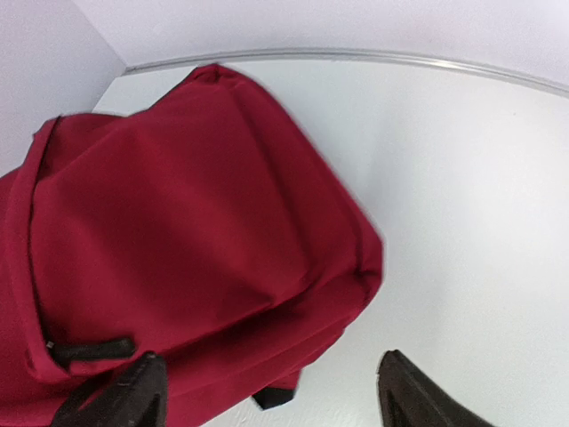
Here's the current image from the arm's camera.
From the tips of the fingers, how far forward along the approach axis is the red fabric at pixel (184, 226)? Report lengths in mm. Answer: The remaining forward travel before the fingers are even with the red fabric at pixel (184, 226) is 74 mm.
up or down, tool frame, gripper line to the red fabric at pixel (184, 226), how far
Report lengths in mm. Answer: In the gripper's frame, the red fabric at pixel (184, 226) sits relative to its pointing line, up or down, at 13 mm up.
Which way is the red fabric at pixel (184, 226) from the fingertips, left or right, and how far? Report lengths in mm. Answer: The left/right gap between the gripper fingers and the red fabric at pixel (184, 226) measures 51 mm left.
